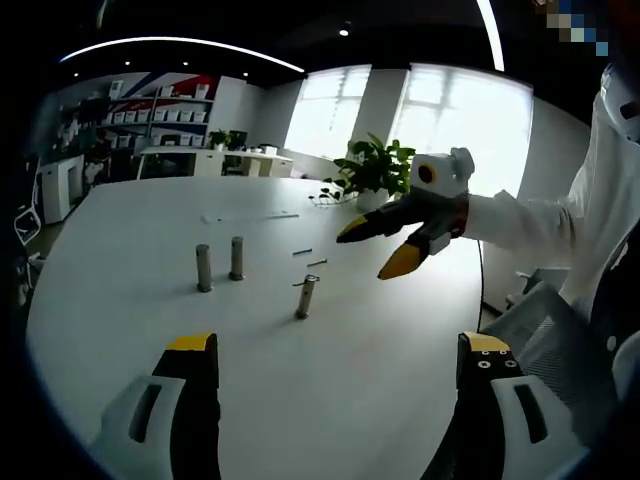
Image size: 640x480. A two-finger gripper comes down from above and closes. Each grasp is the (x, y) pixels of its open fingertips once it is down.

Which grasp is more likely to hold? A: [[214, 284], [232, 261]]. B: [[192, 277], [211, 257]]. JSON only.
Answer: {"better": "B", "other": "misses"}

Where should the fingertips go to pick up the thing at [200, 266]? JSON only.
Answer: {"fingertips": [[189, 268], [217, 266]]}

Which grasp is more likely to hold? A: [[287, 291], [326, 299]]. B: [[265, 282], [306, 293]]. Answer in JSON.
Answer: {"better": "A", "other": "finger_hits_object"}

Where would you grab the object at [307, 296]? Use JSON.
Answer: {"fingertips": [[288, 285], [326, 307]]}

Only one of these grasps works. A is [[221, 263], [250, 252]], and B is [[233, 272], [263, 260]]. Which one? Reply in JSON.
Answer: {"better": "A", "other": "misses"}

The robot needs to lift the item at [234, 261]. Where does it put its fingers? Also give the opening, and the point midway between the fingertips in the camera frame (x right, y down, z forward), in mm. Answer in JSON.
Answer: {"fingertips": [[224, 257], [248, 258]], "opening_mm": 38, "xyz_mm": [-145, 19, 295]}

